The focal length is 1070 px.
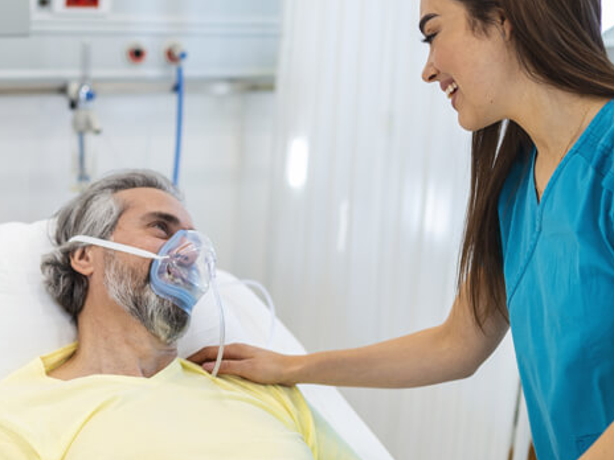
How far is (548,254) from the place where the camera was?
125 centimetres

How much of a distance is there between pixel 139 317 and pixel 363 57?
38.6 inches

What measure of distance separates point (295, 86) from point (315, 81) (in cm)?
7

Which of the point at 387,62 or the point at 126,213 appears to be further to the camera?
the point at 387,62

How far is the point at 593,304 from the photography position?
118cm

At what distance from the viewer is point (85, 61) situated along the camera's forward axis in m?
2.52

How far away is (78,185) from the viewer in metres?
2.58

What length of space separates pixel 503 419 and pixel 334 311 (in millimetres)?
578

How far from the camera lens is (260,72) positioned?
2.77 metres

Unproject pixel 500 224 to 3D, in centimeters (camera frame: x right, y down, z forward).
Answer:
(25, -1, 140)

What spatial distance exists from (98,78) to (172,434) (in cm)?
133

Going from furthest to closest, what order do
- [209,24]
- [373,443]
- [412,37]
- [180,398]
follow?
[209,24], [412,37], [373,443], [180,398]

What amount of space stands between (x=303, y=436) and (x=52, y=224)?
625 millimetres

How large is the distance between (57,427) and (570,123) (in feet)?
2.51

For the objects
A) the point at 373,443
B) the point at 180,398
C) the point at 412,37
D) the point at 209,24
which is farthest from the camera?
the point at 209,24

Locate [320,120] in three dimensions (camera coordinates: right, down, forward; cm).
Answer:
(3, -25, 251)

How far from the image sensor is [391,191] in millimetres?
2300

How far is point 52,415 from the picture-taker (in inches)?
56.5

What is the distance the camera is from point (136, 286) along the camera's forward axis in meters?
1.62

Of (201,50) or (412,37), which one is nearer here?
(412,37)

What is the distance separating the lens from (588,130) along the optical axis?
120cm

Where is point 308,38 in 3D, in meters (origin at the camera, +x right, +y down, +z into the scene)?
(0.00, -0.44, 2.50)

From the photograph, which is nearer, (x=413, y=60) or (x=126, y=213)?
(x=126, y=213)
